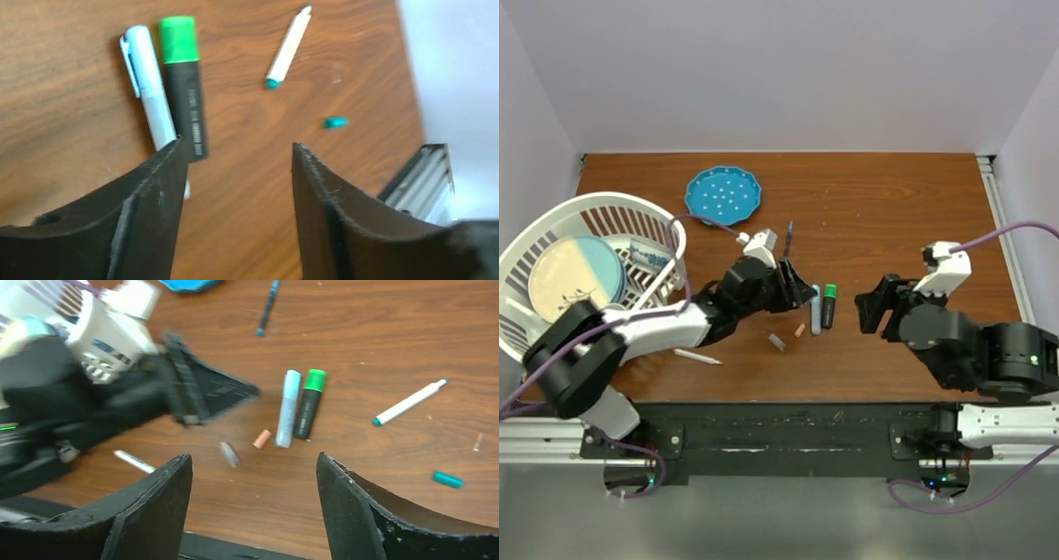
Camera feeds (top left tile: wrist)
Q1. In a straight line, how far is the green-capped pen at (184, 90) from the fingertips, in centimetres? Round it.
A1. 12 cm

